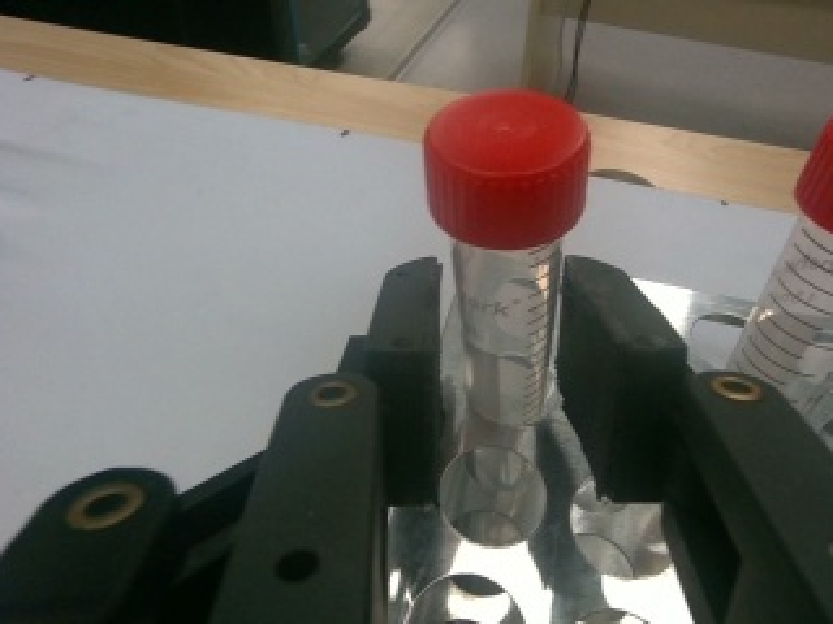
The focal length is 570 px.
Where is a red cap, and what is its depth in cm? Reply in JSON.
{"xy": [508, 139], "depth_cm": 6.5}
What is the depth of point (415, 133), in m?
0.349
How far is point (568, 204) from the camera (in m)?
0.068
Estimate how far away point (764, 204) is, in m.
0.314
